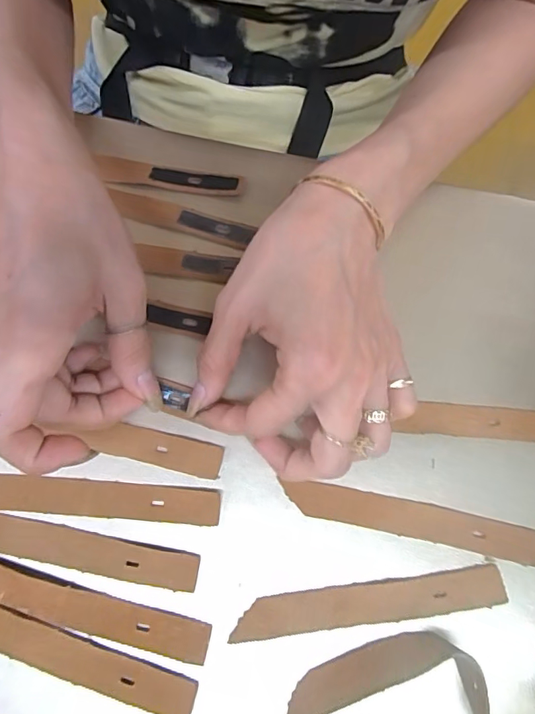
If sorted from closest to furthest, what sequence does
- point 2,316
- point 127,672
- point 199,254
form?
point 2,316
point 127,672
point 199,254

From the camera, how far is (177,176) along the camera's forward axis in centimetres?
28.3

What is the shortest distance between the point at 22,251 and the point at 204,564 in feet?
0.524

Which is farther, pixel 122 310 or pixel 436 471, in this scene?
pixel 436 471

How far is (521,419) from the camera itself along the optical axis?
249 millimetres

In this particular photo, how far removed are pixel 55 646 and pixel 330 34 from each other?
0.367 m

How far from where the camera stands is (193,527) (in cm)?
22.6

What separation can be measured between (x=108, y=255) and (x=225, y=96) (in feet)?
0.649

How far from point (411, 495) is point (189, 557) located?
4.43 inches

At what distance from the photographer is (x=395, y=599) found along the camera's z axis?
22.0 cm

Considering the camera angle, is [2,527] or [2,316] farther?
[2,527]

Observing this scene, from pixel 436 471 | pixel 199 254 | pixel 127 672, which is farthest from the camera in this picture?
pixel 199 254

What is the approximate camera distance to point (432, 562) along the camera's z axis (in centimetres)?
22.5

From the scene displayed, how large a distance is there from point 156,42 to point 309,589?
0.352 meters

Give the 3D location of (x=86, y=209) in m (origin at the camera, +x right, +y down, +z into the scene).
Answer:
(-0.074, -0.060, 0.187)

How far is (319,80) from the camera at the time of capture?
0.324 m

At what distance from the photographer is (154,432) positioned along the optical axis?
237 millimetres

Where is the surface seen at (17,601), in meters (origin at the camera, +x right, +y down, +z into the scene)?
(-0.114, 0.111, 0.212)

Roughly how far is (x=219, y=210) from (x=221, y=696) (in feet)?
0.828

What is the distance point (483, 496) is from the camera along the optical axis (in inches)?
9.27

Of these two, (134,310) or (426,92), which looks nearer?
(134,310)

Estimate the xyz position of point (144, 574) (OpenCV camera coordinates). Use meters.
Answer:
(-0.058, 0.101, 0.218)

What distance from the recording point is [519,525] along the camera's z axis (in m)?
0.232
